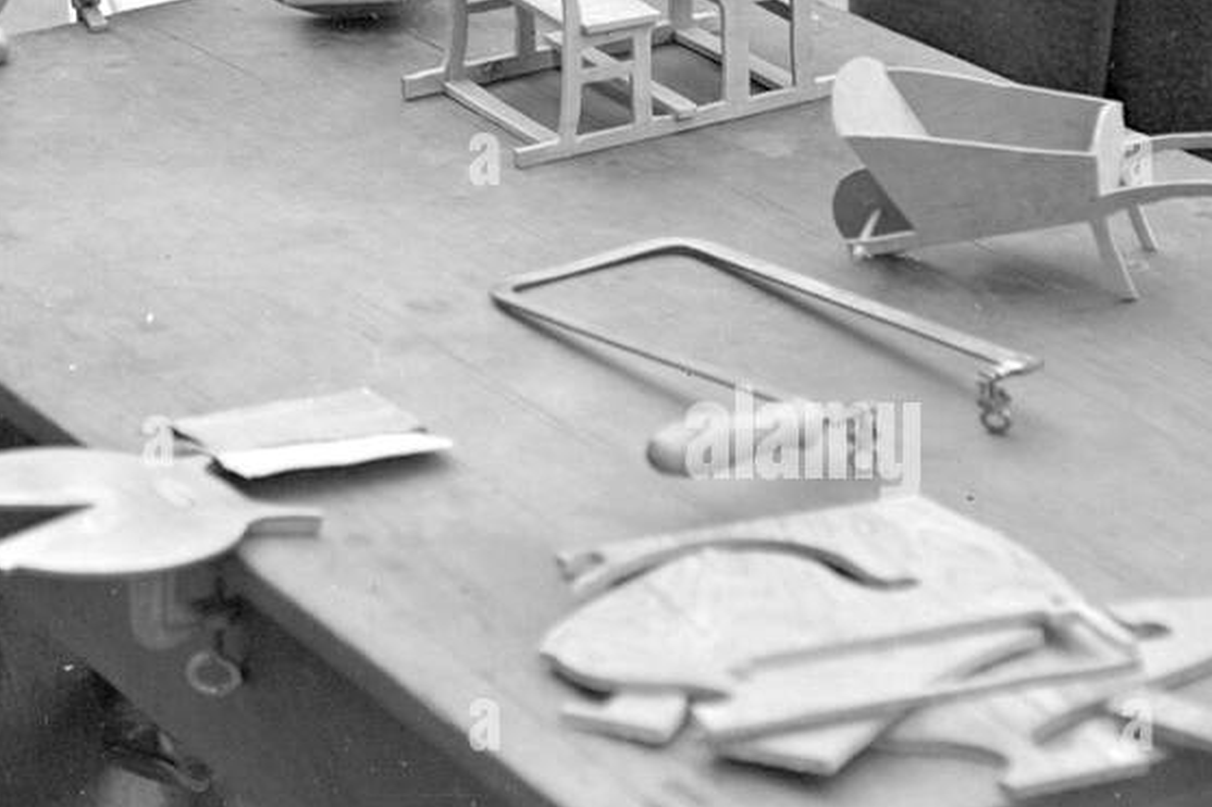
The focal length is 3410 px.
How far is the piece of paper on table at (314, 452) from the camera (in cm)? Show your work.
Edge pixels: (214, 469), (451, 445)
Physical span ~ 13.4 cm
Span in the image = sqrt((451 - 214)**2 + (469 - 445)**2) = 238 px
Depth = focal length * physical span / span in the image = 3410 * 13.4 / 238 = 192.0 cm
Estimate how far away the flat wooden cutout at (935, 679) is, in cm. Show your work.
Edge pixels: (696, 722), (1133, 639)
Physical span ~ 21.4 cm
Span in the image = sqrt((1133 - 696)**2 + (722 - 639)**2) = 445 px
Depth = focal length * physical span / span in the image = 3410 * 21.4 / 445 = 164.0 cm
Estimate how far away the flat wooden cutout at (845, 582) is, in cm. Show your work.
Edge pixels: (539, 655), (1047, 564)
Physical span ~ 25.9 cm
Span in the image = sqrt((1047 - 539)**2 + (655 - 564)**2) = 516 px
Depth = focal length * physical span / span in the image = 3410 * 25.9 / 516 = 171.2 cm
